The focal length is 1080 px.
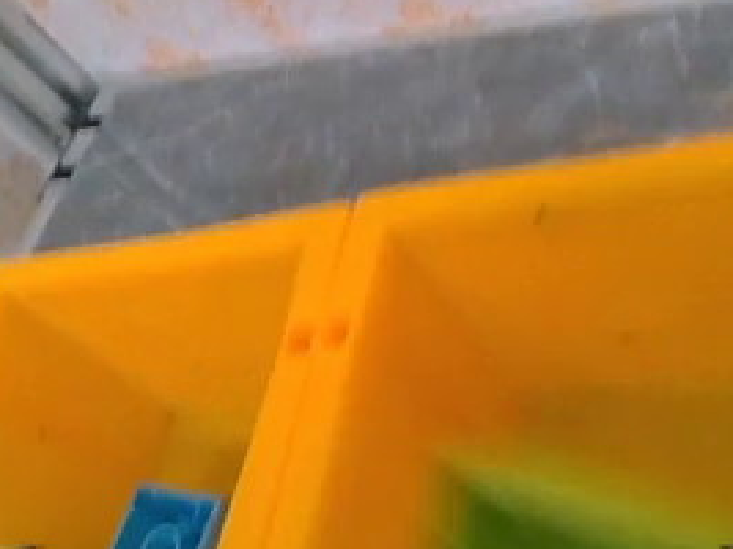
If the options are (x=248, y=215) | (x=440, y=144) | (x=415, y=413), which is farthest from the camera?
(x=248, y=215)

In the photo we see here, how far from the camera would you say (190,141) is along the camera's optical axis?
42.5 cm

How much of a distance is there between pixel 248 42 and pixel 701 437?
0.933ft

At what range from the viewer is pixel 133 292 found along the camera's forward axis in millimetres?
275

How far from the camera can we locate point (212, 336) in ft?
0.936

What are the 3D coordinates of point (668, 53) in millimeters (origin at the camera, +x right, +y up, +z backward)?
(91, 67, -318)

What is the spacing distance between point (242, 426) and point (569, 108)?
138 millimetres

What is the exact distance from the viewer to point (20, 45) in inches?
19.77

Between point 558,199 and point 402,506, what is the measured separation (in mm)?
68

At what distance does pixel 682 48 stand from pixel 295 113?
0.147m

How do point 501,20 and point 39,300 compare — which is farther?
point 501,20

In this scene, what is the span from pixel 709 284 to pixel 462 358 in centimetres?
5.6

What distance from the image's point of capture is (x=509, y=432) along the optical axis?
0.844 feet

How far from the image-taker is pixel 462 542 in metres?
0.233

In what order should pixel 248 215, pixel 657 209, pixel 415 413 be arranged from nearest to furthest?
pixel 657 209 < pixel 415 413 < pixel 248 215

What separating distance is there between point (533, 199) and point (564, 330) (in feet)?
0.146

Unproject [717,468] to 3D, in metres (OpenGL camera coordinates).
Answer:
(0.078, -0.042, -0.239)

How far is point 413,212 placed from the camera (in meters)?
0.223

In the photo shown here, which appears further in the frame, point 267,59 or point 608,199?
point 267,59

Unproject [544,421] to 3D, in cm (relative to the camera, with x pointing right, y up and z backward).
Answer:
(4.3, -3.5, -26.4)

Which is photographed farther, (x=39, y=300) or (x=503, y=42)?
(x=503, y=42)

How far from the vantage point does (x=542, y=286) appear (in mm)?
233

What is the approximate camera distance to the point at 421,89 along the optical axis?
0.369 m
